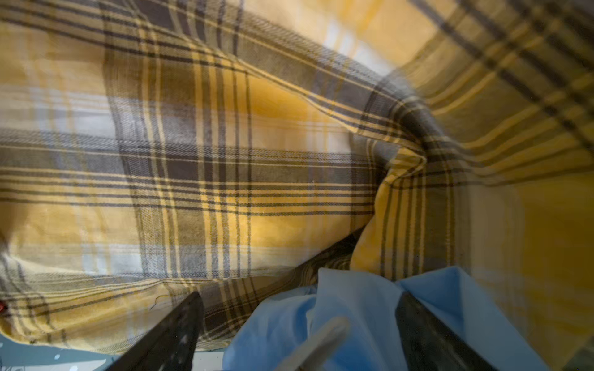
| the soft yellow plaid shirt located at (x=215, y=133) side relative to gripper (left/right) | left |
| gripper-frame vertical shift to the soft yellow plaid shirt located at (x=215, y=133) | up 4.7 cm |
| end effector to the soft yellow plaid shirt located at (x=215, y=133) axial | 10.4 cm |
